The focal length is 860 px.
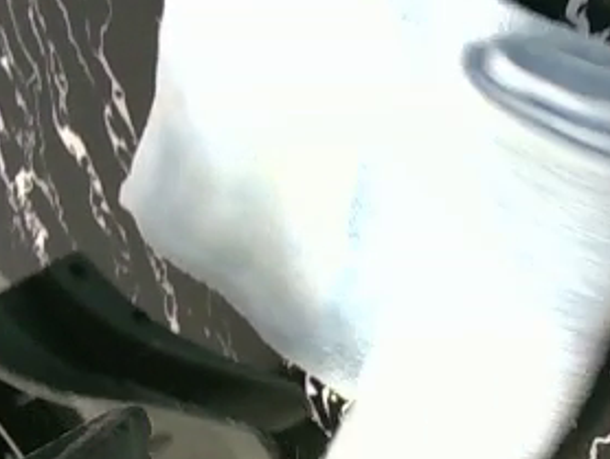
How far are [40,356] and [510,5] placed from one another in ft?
0.66

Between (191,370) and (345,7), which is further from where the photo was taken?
(191,370)

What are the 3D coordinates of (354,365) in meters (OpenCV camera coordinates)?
(0.019, 0.051, 0.318)

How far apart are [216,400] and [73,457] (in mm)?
207

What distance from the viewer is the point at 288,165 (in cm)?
31.8

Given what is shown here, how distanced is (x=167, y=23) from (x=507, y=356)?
19.6 cm

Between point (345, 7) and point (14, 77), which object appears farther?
point (14, 77)

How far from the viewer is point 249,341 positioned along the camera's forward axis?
0.41m

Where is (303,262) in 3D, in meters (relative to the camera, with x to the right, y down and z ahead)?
(0.000, 0.013, 0.325)

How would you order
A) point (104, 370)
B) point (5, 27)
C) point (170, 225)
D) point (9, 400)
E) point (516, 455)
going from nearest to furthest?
point (516, 455), point (9, 400), point (104, 370), point (170, 225), point (5, 27)

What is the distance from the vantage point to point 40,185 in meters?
0.53

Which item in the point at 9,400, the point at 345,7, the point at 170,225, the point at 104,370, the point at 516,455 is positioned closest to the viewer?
the point at 516,455

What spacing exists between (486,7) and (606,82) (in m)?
0.04

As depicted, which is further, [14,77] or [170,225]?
[14,77]

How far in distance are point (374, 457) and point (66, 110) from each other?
0.897 feet

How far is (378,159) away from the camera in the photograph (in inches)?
11.03

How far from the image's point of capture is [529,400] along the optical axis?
24.2 centimetres

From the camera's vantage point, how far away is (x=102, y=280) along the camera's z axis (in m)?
0.36

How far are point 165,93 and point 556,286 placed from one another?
0.20 metres

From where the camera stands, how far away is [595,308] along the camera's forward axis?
8.73 inches

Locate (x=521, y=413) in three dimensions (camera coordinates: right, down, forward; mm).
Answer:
(64, 54, 245)

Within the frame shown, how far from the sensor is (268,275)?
1.100ft

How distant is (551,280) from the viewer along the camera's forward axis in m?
0.22
